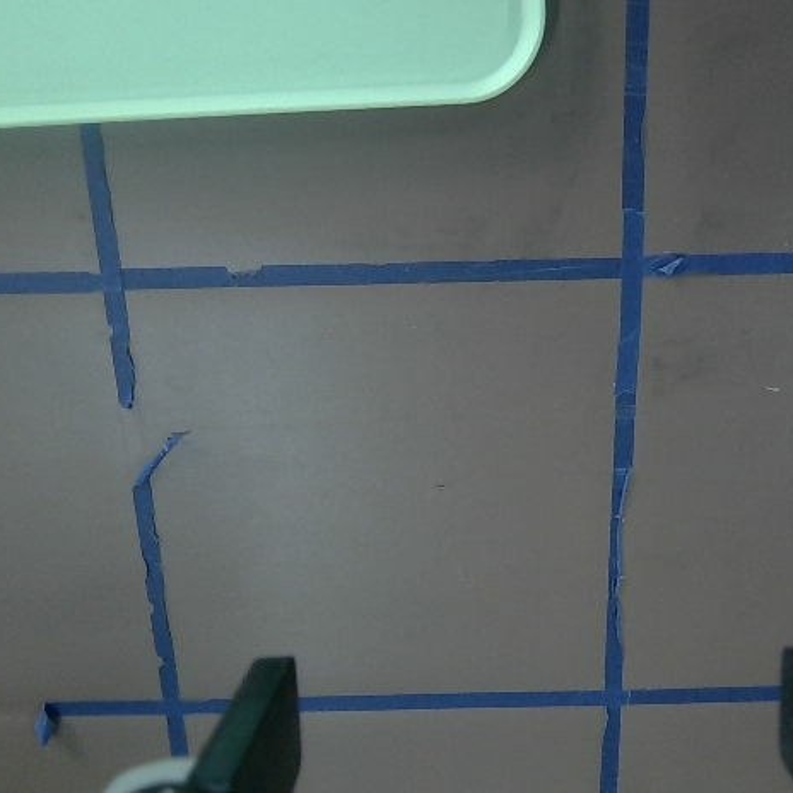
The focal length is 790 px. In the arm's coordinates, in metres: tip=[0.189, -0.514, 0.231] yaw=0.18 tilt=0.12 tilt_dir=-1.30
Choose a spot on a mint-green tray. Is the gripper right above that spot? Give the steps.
Mint-green tray: at (24, 48)
Going straight down, the gripper lands at: (497, 397)
Gap right in the picture ≈ -0.203 m
Gap up in the picture ≈ 0.164 m
Picture right, in the arm's axes = (cos(yaw), sin(yaw)) = (cos(0.18), sin(0.18)) = (0.984, 0.179)
Picture up, in the arm's axes = (-sin(yaw), cos(yaw)) = (-0.179, 0.984)
Move = gap right × picture right + gap up × picture up = -0.203 × (0.984, 0.179) + 0.164 × (-0.179, 0.984) = (-0.229, 0.125) m
New position = tip + move = (0.189, -0.514) + (-0.229, 0.125) = (-0.040, -0.389) m
Length of the move = √((-0.229)² + 0.125²) = 0.261 m
Lined up (within 0.02 m)? 0.261 ≥ 0.02, so no
